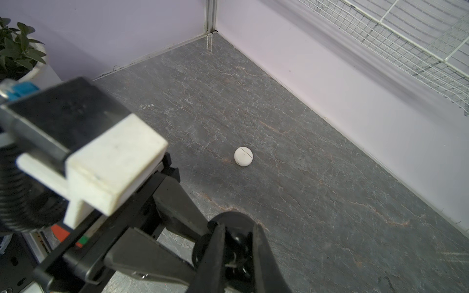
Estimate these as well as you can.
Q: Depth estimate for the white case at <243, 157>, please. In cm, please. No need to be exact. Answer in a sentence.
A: The estimated depth of the white case at <243, 157> from the camera is 42 cm.
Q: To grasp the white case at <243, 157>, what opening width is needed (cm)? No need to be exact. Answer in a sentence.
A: The white case at <243, 157> is approximately 5 cm in width.
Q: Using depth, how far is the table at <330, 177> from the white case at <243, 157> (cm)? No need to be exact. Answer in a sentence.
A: In the real scene, the table at <330, 177> and the white case at <243, 157> are separated by 26 cm, point to point.
